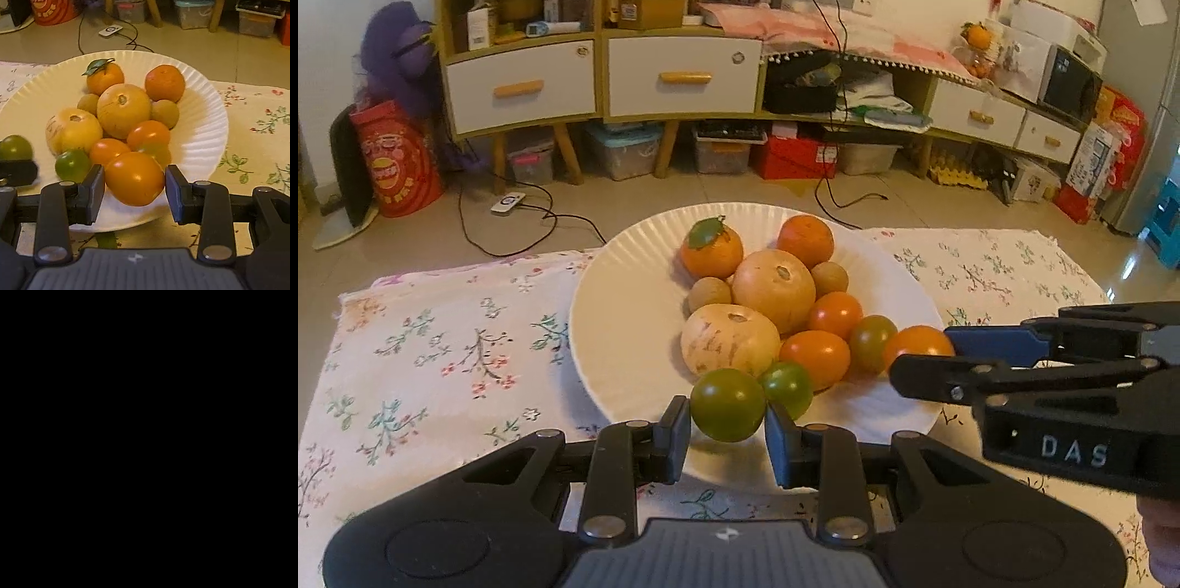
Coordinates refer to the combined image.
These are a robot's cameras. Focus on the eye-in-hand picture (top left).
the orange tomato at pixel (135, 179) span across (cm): 3
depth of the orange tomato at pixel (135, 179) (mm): 143
